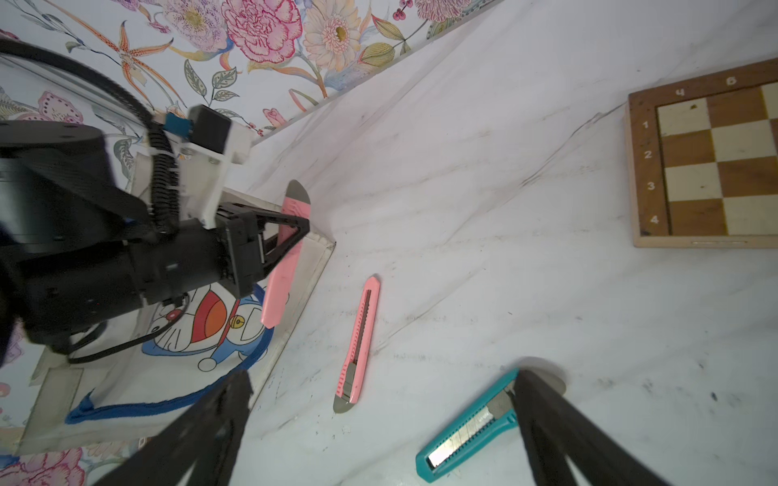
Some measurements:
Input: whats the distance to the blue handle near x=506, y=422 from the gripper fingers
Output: about 8.1 in
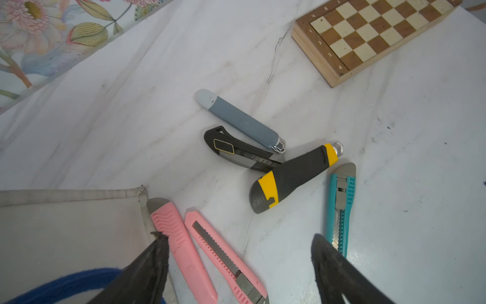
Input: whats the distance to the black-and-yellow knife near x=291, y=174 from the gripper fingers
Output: about 6.2 in
